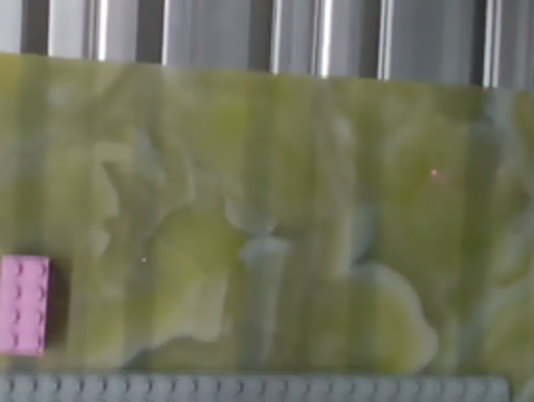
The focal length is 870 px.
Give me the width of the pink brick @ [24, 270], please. About 15 mm.
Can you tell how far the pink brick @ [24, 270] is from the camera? About 289 mm.
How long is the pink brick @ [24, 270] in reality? About 33 mm.
